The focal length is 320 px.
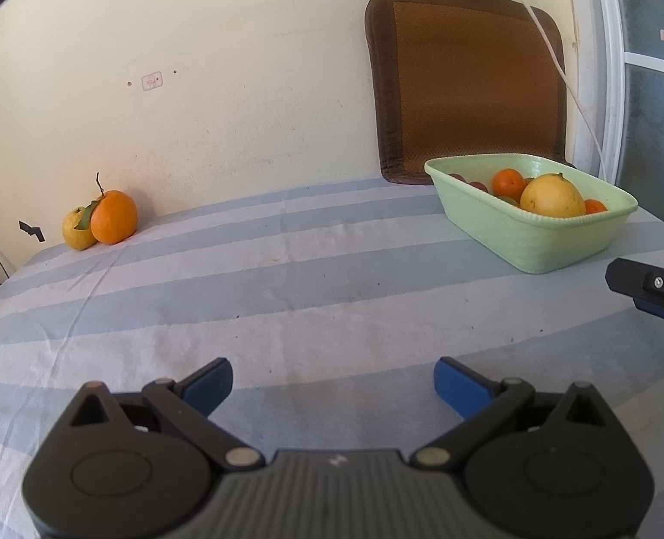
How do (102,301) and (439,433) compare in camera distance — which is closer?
(439,433)

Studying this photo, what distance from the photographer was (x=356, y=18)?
36.1 centimetres

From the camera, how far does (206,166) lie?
0.456 metres

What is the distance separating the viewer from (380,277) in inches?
9.24

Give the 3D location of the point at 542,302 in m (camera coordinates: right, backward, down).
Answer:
(0.144, -0.185, 0.021)

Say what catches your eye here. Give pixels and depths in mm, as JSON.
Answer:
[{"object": "orange", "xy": [113, 216], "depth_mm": 383}, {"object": "brown woven mat", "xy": [467, 76], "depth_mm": 402}, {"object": "large yellow fruit", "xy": [551, 196], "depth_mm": 215}, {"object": "striped blue-grey cloth", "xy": [308, 300], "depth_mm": 222}, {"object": "pale green basket", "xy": [533, 244], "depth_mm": 191}]

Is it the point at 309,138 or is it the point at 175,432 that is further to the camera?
the point at 309,138

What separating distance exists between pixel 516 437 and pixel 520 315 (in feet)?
0.475

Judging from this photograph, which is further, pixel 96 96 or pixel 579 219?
pixel 96 96

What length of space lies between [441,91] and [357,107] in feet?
0.435

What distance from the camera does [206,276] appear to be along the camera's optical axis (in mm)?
269

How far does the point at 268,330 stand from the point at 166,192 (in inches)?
15.29

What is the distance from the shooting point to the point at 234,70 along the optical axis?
38.5cm

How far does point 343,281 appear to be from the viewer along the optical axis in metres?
0.236

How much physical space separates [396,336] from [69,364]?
253mm

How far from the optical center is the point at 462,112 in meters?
0.436

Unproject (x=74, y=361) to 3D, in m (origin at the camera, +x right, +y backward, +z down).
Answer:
(-0.207, -0.188, 0.070)

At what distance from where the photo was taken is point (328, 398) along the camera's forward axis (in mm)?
152
